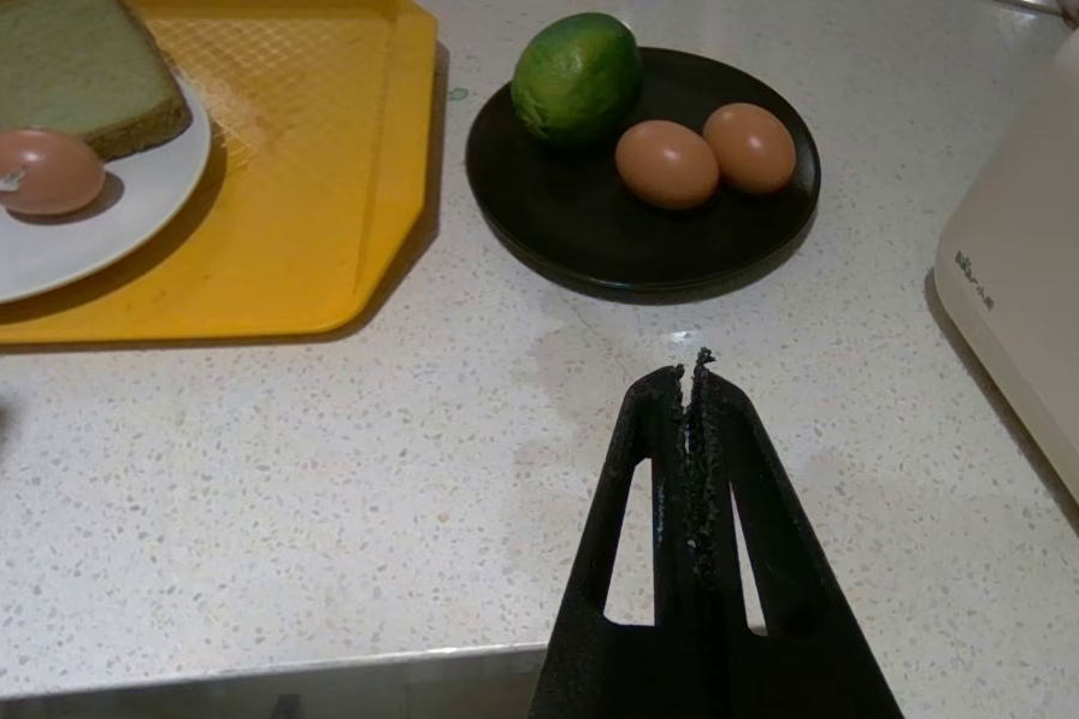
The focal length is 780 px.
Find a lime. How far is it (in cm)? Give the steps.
Pixel: (576, 82)
Edge pixels: (514, 101), (639, 59)
Span in pixels = √((639 - 514)² + (101 - 59)²) = 132 px
Actual span ≈ 7.4 cm
Distance from the camera = focal length × actual span / span in pixels = 780 × 7.4 / 132 = 43.7 cm
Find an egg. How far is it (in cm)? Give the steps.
Pixel: (35, 166)
Edge pixels: (37, 129), (37, 214)
Span in pixels = 214 - 129 = 85 px
Actual span ≈ 4.2 cm
Distance from the camera = focal length × actual span / span in pixels = 780 × 4.2 / 85 = 38.5 cm
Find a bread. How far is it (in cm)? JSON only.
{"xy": [62, 68], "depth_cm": 43.2}
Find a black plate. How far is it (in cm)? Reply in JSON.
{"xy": [619, 248], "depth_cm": 42.2}
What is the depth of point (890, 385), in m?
0.396
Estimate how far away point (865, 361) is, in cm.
40.2
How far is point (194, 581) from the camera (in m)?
0.326
